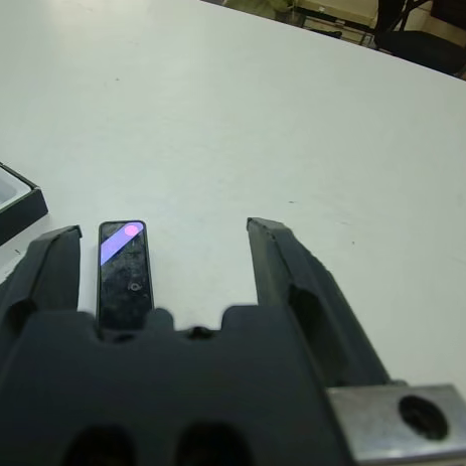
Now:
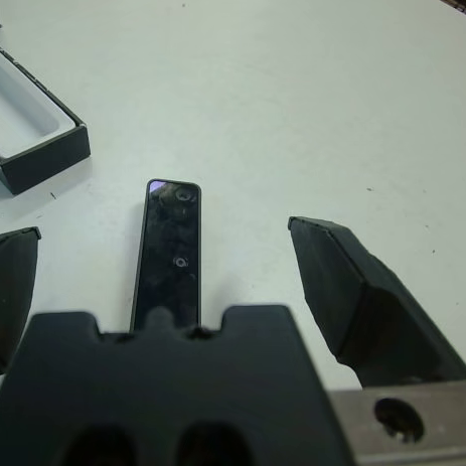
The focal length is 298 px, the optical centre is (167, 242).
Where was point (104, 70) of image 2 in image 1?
[53, 141]
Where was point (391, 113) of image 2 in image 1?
[300, 137]
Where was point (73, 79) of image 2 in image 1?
[27, 151]
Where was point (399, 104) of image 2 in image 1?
[306, 129]
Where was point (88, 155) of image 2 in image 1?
[46, 212]
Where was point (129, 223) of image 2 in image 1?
[88, 264]
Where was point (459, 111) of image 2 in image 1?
[359, 124]
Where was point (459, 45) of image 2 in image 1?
[354, 71]
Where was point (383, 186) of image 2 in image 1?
[303, 197]
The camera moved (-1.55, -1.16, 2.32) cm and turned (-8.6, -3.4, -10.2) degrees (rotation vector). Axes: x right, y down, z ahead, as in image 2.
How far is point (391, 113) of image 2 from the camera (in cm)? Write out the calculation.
In image 1: (300, 137)
Lens distortion: small
With the camera's turn undone = (300, 137) rotated by (8.6, 3.4, 10.2) degrees = (354, 110)
Disparity in x = 354 − 391 = -37 px
Pixels from centre = 354 − 167 = 187 px
Depth = (focal length × move right − pixels from centre × move ahead) ÷ disparity = (298 × (-1.55) − 187 × 2.32) ÷ (-37) = (-461.9 − 433.84) ÷ (-37) = -895.74 ÷ (-37) = 24.2 cm
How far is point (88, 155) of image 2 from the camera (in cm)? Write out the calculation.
In image 1: (46, 212)
Lens distortion: small
With the camera's turn undone = (46, 212) rotated by (8.6, 3.4, 10.2) degrees = (74, 147)
Disparity in x = 74 − 88 = -14 px
Pixels from centre = 74 − 167 = -93 px
Depth = (focal length × move right − pixels from centre × move ahead) ÷ disparity = (298 × (-1.55) − (-93) × 2.32) ÷ (-14) = (-461.9 − (-215.76)) ÷ (-14) = -246.14 ÷ (-14) = 17.6 cm
